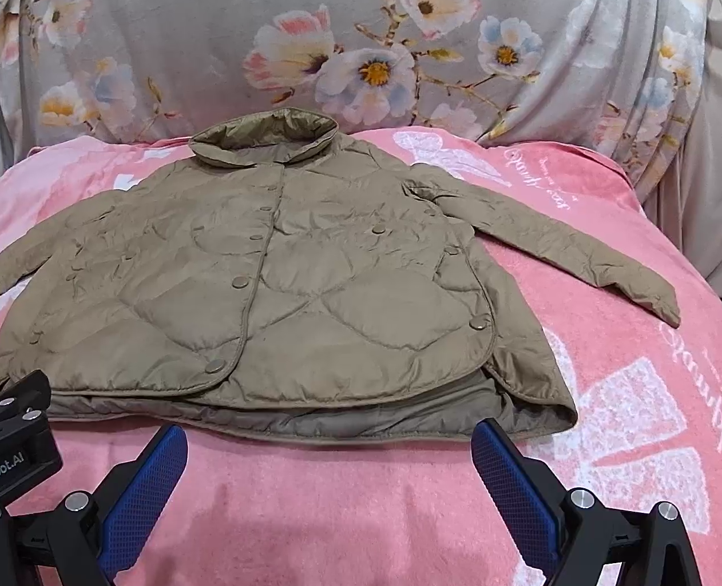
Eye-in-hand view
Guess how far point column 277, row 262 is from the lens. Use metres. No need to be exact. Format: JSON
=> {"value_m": 0.29}
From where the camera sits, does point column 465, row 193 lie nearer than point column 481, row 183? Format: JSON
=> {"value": true}
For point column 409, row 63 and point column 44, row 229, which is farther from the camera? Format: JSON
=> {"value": "point column 409, row 63"}
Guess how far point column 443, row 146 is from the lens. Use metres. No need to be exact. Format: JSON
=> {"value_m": 0.71}
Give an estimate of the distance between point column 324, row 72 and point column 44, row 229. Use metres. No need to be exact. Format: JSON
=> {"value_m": 0.59}
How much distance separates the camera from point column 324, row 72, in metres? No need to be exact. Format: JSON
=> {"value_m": 0.62}
